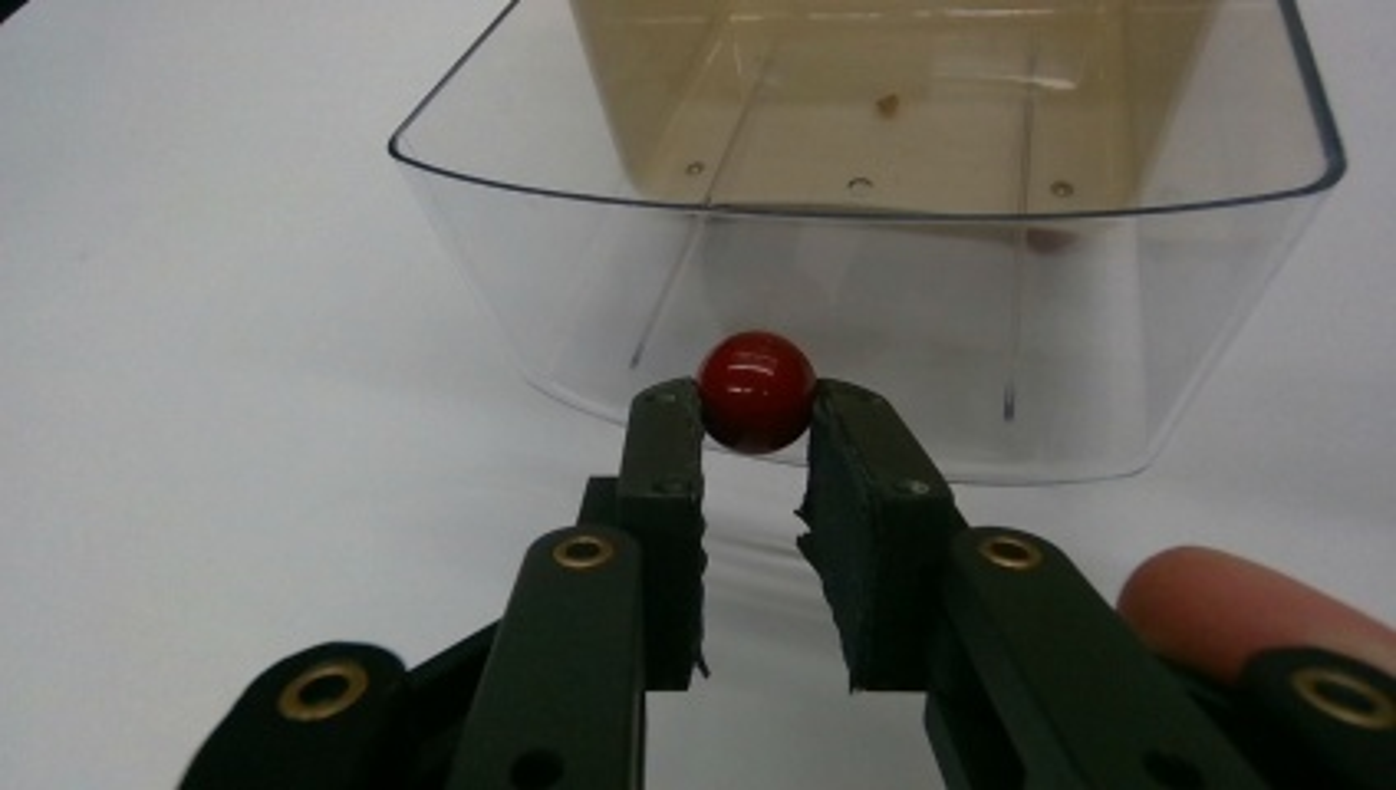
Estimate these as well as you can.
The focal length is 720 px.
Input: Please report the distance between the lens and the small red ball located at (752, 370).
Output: Depth: 0.103m.
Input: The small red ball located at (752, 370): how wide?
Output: About 0.017m, judging by the image.
